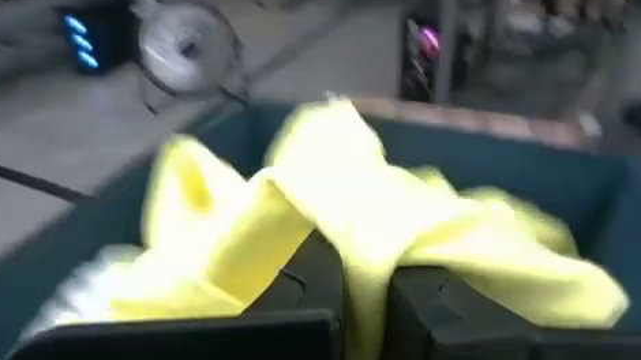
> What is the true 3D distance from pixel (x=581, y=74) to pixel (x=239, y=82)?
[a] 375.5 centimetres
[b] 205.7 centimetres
b
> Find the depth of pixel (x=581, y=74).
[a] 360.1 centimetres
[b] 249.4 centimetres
b
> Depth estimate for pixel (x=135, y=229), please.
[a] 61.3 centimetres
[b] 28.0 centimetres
b
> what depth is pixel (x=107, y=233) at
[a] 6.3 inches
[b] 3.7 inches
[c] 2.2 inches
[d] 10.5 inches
d
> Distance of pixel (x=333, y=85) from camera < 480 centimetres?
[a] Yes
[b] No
a
